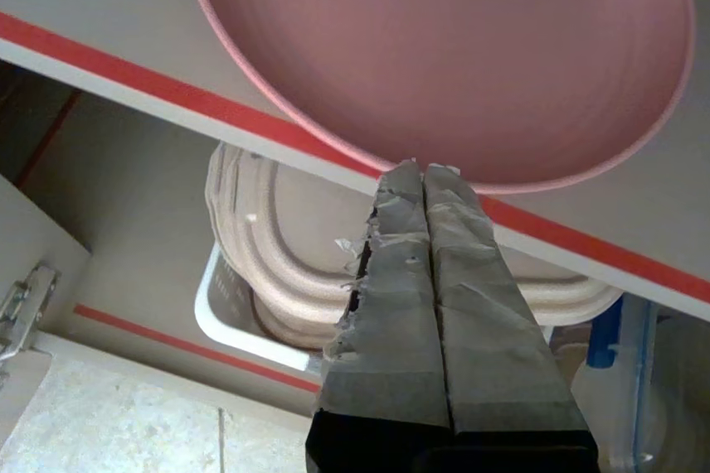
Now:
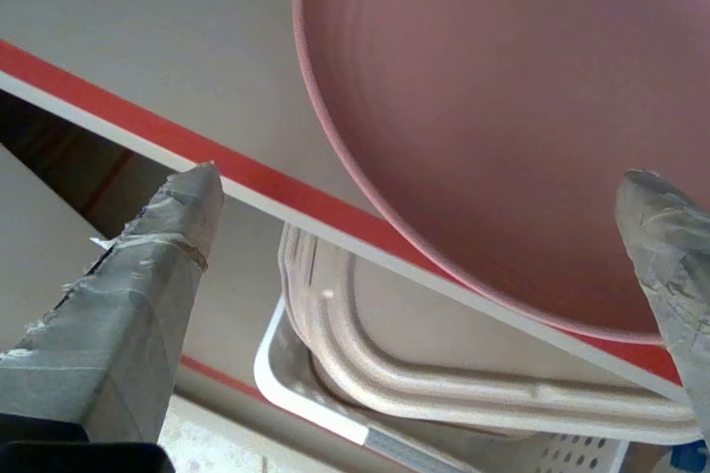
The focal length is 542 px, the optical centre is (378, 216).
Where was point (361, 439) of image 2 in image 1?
[302, 365]
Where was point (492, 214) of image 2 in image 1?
[375, 105]
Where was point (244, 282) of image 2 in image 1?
[184, 246]
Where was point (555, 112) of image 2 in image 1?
[429, 18]
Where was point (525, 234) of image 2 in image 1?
[405, 120]
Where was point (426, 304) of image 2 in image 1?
[344, 219]
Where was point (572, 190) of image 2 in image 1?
[446, 83]
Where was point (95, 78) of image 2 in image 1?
out of view
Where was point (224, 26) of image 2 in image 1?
out of view
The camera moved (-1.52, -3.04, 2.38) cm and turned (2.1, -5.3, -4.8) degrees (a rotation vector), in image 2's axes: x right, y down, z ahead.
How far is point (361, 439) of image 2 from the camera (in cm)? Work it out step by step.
Match in image 1: (302, 365)
Lens distortion: small
With the camera's turn undone = (302, 365) rotated by (-2.1, 5.3, 4.8) degrees = (339, 380)
Disparity in y = 380 - 439 = -59 px
Pixels from centre = 380 - 216 = 164 px
Depth = (focal length × move down - pixels from centre × move ahead) / disparity = (542 × (-3.04) - 164 × 2.38) / (-59) = (-1647.68 - 390.32) / (-59) = -2038 / (-59) = 34.5 cm
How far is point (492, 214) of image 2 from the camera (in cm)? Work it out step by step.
Match in image 1: (375, 105)
Lens distortion: small
With the camera's turn undone = (375, 105) rotated by (-2.1, 5.3, 4.8) degrees = (434, 127)
Disparity in y = 127 - 214 = -87 px
Pixels from centre = 127 - 216 = -89 px
Depth = (focal length × move down - pixels from centre × move ahead) / disparity = (542 × (-3.04) - (-89) × 2.38) / (-87) = (-1647.68 - (-211.82)) / (-87) = -1435.86 / (-87) = 16.5 cm
